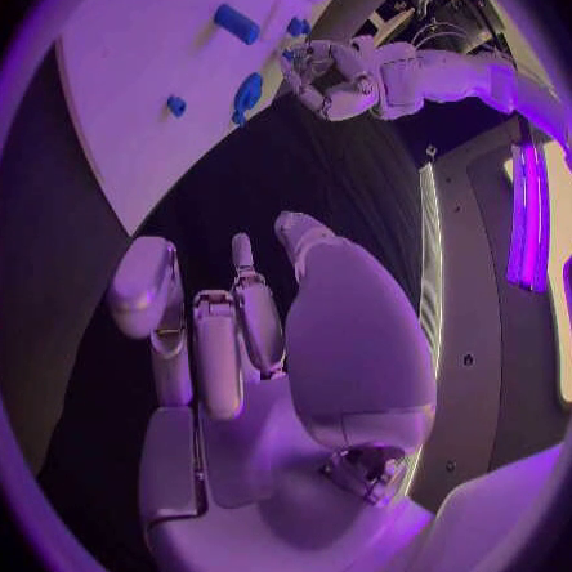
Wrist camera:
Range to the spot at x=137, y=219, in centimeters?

17.7 cm

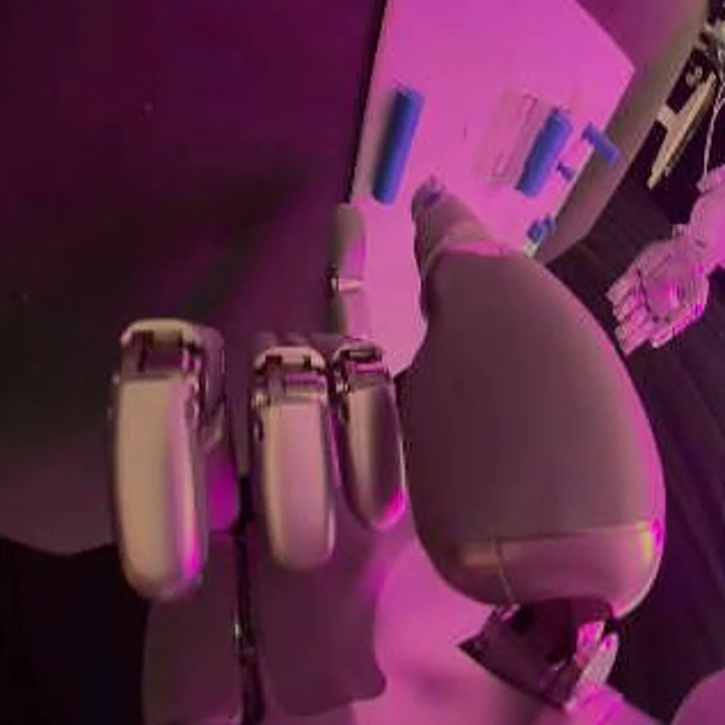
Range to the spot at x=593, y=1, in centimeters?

12.1 cm

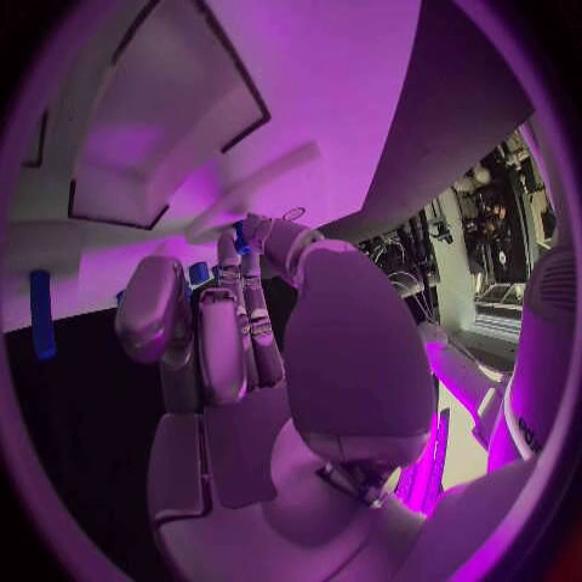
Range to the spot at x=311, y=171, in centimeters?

10.2 cm

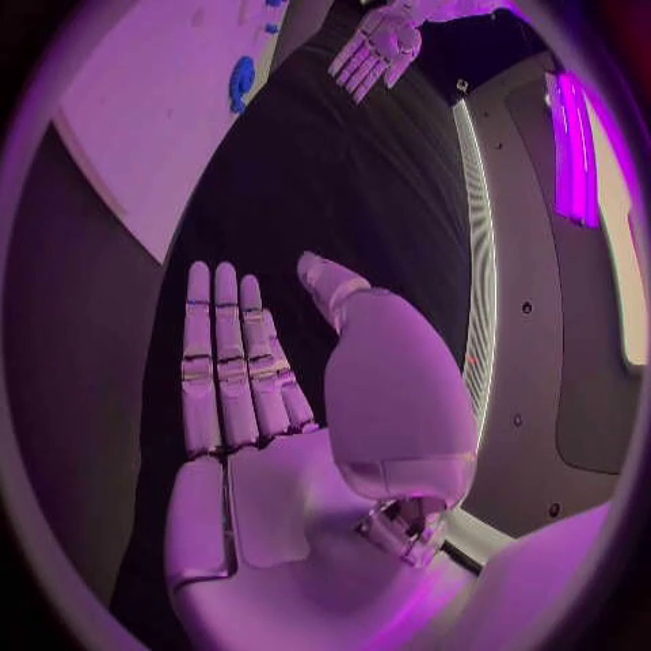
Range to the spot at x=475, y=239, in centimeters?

147.8 cm

